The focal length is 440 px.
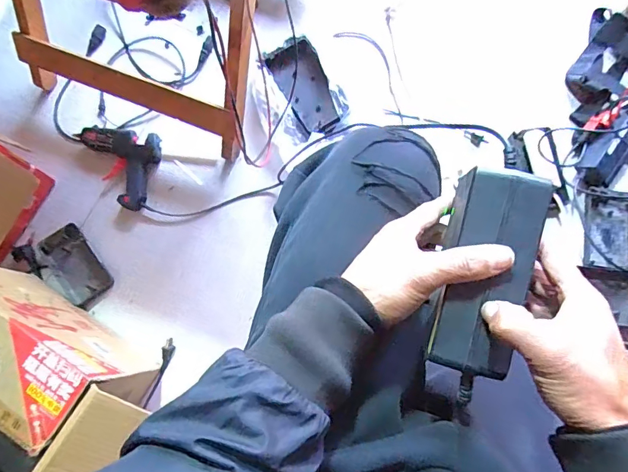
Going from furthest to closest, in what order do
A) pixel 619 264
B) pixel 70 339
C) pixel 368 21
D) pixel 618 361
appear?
pixel 368 21, pixel 619 264, pixel 70 339, pixel 618 361

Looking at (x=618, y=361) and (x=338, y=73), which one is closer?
(x=618, y=361)

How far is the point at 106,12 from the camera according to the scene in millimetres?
971

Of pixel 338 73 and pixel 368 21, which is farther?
pixel 368 21

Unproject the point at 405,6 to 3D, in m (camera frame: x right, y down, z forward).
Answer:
(0.204, -0.511, 0.982)

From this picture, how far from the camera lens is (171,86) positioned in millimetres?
947

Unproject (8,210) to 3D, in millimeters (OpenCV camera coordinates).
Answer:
(-523, -44, 755)

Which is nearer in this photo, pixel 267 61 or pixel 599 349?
pixel 599 349

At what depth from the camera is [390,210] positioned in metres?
0.415

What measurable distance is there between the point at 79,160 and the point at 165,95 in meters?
0.223

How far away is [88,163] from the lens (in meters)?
0.903

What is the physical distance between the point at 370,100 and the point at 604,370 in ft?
2.350

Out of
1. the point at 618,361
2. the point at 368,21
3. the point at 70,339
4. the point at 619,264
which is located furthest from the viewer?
the point at 368,21

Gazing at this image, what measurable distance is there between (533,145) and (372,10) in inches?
17.89

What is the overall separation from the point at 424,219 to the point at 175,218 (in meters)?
0.637

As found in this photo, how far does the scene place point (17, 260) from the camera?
871mm

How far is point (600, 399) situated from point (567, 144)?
74.2 centimetres

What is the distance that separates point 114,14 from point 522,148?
91.1cm

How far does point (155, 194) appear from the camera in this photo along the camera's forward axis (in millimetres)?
899

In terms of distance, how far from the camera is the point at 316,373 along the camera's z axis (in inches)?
12.28

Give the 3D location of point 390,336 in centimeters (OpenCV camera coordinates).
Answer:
(7.0, 9.2, 40.4)

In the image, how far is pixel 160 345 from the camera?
808 millimetres

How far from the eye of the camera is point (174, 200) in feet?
2.956
